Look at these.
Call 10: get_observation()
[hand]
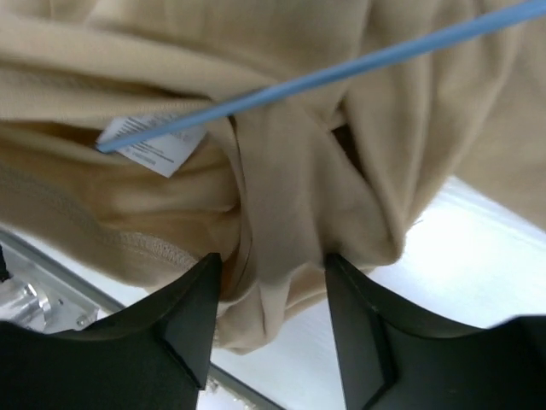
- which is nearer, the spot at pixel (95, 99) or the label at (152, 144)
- The spot at pixel (95, 99)
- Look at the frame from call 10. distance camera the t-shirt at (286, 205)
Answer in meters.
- 0.125 meters
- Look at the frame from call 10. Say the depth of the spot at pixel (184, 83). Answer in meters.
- 0.104 meters
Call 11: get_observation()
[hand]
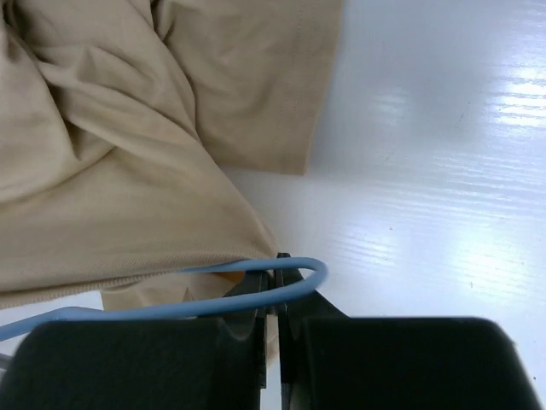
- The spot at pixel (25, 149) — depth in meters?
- 0.182 meters
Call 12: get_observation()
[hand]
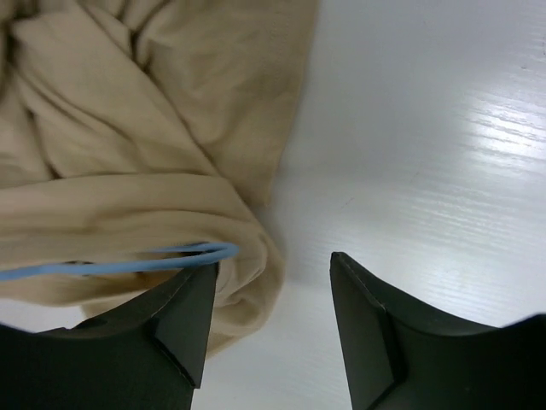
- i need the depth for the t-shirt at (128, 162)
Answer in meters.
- 0.202 meters
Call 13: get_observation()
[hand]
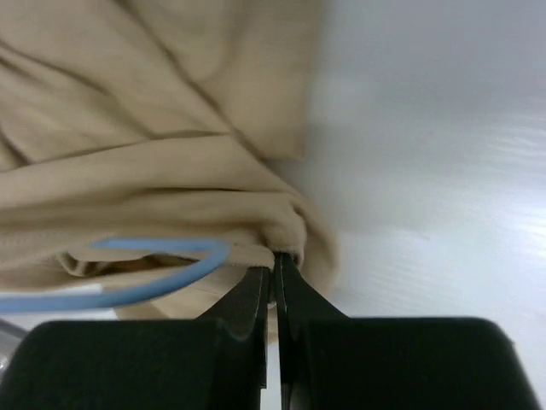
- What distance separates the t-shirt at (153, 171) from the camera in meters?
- 0.144 meters
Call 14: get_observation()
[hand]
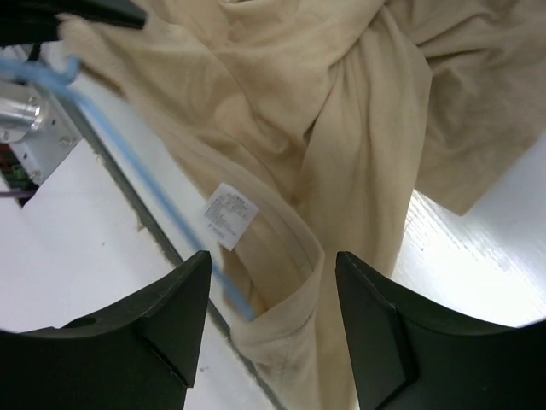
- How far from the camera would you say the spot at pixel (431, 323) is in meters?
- 0.070 meters
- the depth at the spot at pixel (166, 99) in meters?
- 0.226 meters
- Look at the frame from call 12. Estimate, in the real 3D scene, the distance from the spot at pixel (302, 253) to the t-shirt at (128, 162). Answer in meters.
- 0.123 meters
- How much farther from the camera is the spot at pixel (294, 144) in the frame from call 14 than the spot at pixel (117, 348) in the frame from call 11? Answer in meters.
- 0.246 meters
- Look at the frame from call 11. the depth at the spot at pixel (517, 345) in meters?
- 0.217 meters
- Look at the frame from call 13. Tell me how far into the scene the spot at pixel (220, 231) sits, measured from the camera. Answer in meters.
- 0.146 meters
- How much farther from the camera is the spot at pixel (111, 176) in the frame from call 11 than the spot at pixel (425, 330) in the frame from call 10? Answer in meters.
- 0.123 meters
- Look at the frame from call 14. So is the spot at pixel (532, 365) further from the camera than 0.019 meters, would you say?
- Yes
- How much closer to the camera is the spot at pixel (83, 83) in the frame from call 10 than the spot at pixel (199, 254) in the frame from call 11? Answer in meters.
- 0.045 meters
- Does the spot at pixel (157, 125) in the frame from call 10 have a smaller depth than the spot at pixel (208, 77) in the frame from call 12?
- Yes
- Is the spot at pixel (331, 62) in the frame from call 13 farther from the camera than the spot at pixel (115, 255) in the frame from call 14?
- No
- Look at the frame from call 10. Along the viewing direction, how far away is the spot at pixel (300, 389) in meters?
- 0.258 meters
